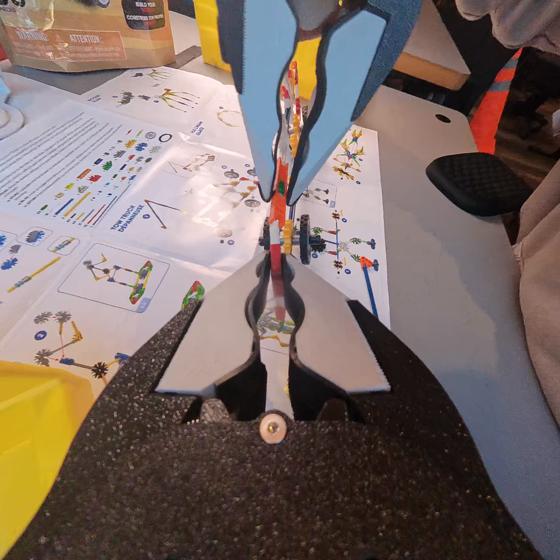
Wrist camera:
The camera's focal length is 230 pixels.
The instruction sheet seen at 187,242 appears at a camera distance of 0.230 m.
The black chair armrest seen at 479,185 is more remote from the camera than the black wheel seen at 304,239 by 0.153 m.
The z-distance from the camera to the yellow bin seen at 36,424 is 0.105 m.
Out of pixel 246,329 and the yellow gear seen at 288,230, the one further from the camera is the yellow gear seen at 288,230.
The grey table seen at 424,272 lies at roughly 0.269 m from the camera.
